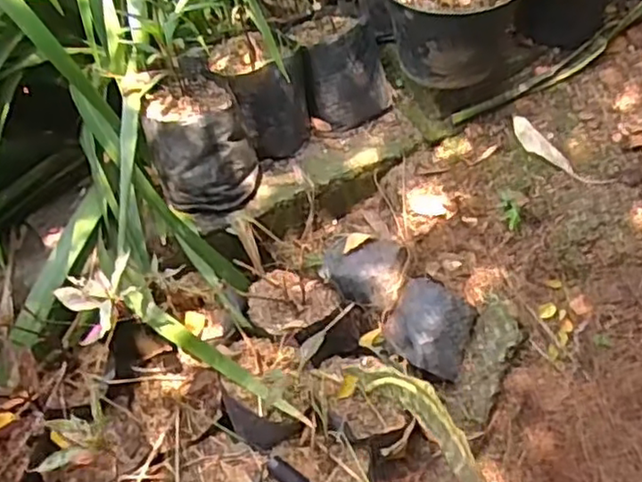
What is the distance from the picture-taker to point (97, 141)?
78.3 cm

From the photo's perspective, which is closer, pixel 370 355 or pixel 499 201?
pixel 370 355

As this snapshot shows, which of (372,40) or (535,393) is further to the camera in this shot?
(372,40)

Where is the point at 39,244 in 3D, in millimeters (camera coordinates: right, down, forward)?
(-359, 4, 845)

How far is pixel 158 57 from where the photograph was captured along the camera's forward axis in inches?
30.71

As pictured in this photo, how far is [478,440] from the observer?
30.30 inches

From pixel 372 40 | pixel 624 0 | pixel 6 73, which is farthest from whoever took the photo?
pixel 624 0

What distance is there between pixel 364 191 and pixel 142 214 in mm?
302

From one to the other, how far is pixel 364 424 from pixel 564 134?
0.471 metres

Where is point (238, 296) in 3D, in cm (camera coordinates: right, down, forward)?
(-10.2, 6.9, 82.0)

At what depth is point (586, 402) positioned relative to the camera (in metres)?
0.759

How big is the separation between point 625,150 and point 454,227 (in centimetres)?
24.1

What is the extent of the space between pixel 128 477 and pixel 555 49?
0.805 metres

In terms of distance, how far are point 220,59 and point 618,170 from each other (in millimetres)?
536

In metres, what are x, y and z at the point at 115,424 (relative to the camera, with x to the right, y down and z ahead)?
(-0.243, 0.217, 0.783)

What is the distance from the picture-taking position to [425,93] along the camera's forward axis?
94.0 centimetres

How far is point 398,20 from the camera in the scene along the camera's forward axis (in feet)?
2.760

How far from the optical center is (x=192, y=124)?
77.3 centimetres

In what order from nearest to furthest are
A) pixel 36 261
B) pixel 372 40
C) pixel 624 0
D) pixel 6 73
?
pixel 6 73
pixel 36 261
pixel 372 40
pixel 624 0

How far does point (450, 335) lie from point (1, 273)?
1.772ft

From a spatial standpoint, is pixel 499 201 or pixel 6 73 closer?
pixel 6 73

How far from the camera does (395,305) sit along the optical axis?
80.9cm

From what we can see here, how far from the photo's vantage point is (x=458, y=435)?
1.198 ft
